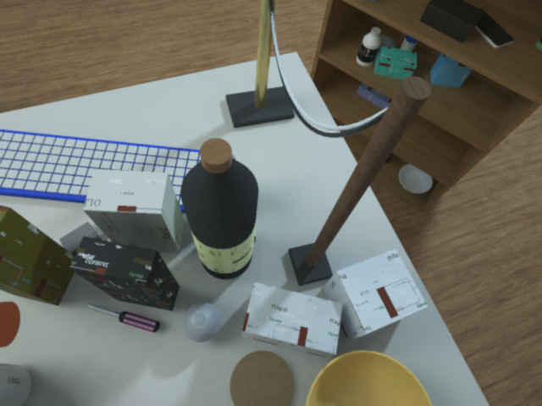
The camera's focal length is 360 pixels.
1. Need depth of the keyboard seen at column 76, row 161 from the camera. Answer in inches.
25.9 inches
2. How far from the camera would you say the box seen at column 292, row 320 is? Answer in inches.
19.9 inches
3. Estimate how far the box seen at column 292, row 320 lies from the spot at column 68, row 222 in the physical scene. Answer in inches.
16.4 inches
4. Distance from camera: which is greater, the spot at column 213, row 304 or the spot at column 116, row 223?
The spot at column 213, row 304
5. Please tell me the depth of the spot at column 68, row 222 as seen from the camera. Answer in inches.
24.6 inches
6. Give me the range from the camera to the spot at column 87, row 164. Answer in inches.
25.8 inches
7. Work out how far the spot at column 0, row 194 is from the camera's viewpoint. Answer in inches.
24.9 inches
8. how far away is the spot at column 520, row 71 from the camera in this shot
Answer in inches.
39.7 inches
